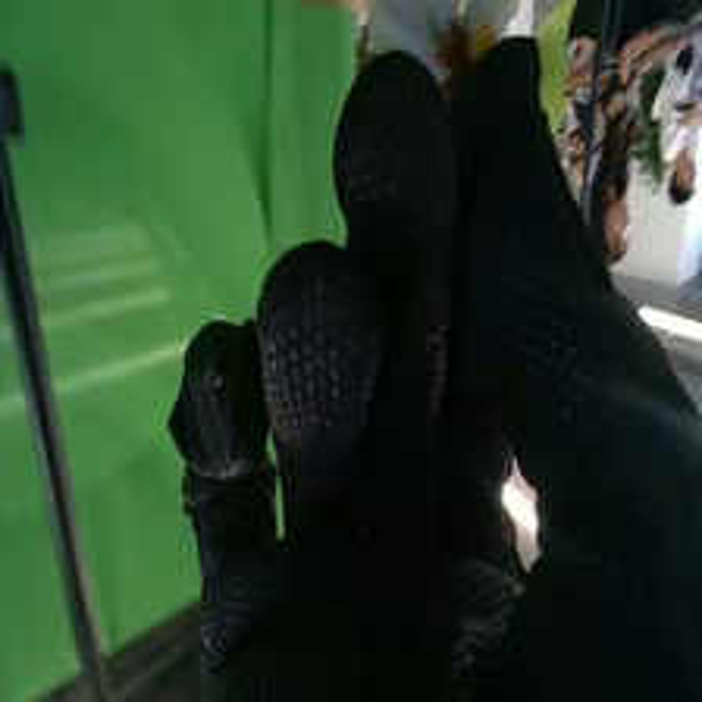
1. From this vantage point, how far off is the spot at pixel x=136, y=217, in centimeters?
~102.8 centimeters
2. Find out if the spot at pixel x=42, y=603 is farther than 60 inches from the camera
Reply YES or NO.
NO
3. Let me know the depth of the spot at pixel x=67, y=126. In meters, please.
~0.919 meters
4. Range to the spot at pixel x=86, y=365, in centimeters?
~100.7 centimeters
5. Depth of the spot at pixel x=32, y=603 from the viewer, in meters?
~1.045 meters
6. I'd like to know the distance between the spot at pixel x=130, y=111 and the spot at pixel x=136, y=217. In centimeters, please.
~16.5 centimeters
